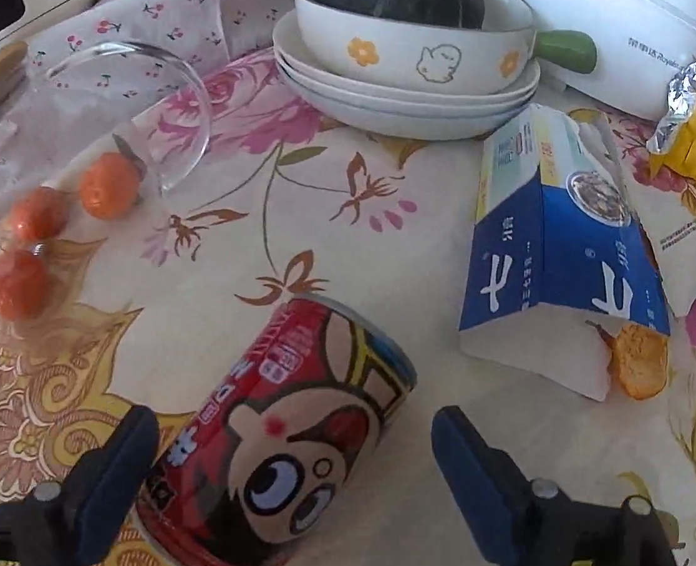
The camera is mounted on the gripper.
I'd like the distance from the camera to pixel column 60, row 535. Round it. 5 cm
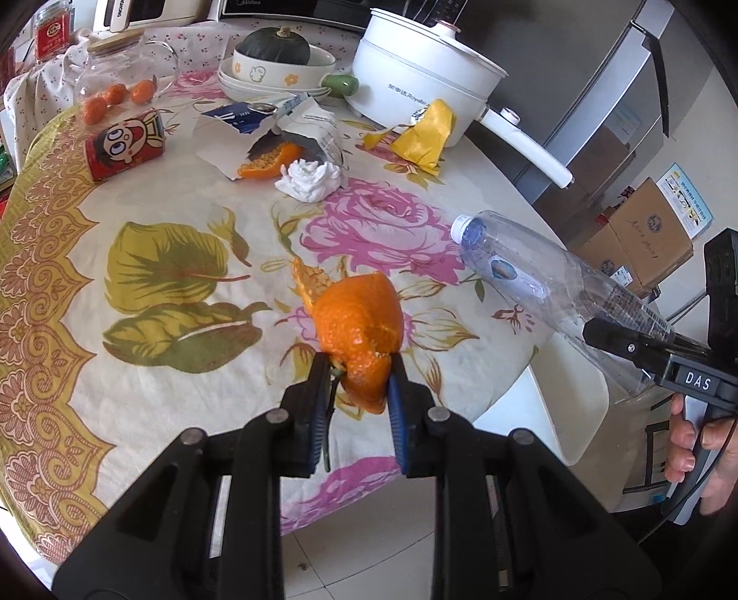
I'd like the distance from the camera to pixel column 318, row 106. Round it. 26 cm
